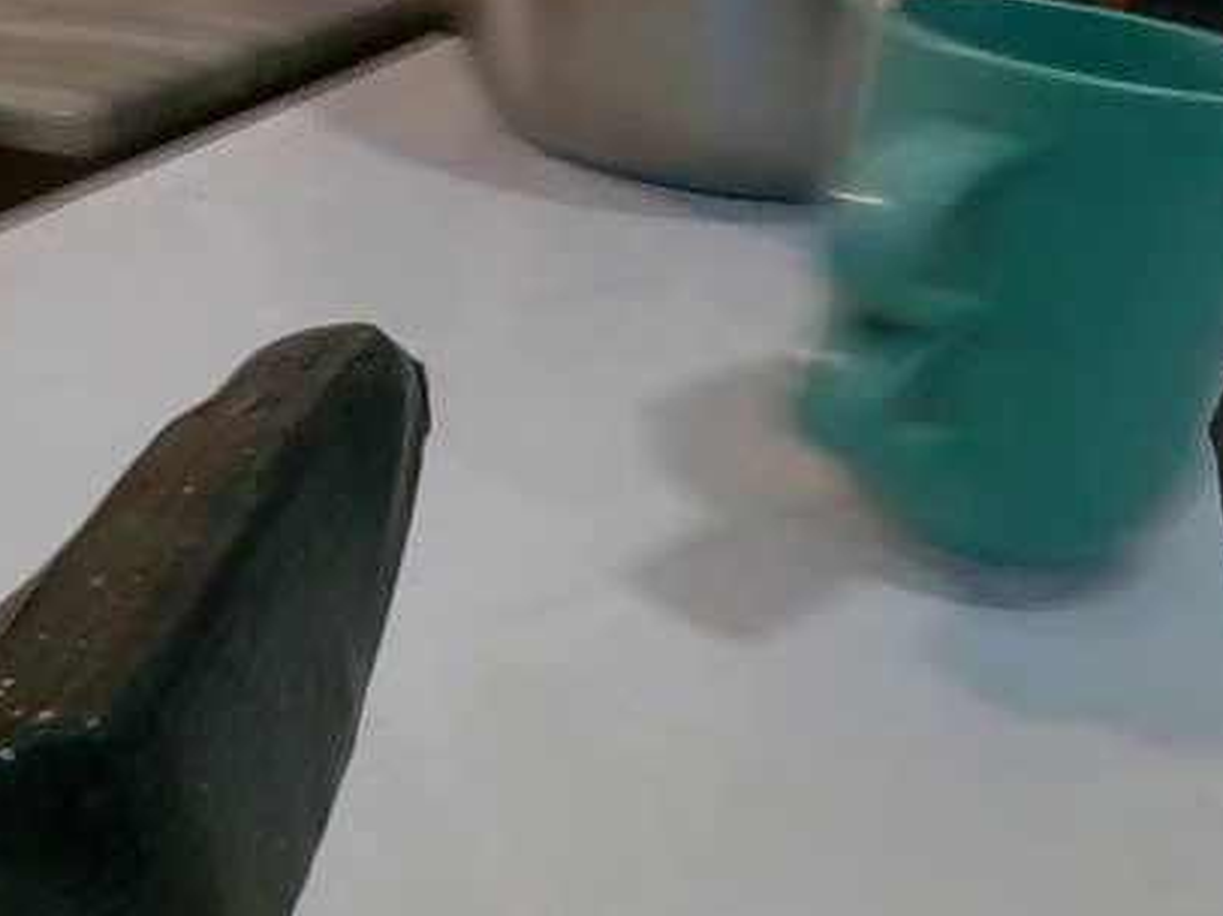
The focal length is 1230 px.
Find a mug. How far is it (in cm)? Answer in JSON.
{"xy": [1073, 176], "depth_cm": 18.9}
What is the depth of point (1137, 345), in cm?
20.3
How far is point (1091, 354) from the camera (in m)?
0.202
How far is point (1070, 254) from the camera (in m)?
0.194
